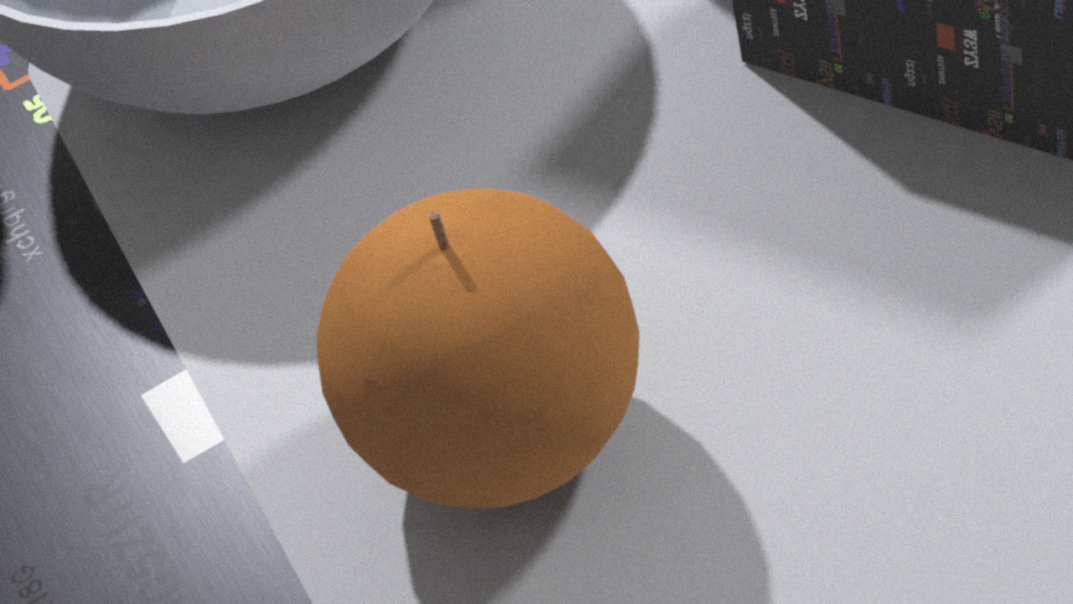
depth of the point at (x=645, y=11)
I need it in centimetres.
61.4 cm
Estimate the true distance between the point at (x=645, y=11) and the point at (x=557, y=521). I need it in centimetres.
19.0 cm
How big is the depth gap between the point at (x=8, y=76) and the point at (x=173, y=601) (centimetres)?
15.8 cm
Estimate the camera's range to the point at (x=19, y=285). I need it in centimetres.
58.8 cm
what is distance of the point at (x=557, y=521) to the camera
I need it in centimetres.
49.2 cm
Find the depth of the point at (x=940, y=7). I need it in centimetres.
52.5 cm
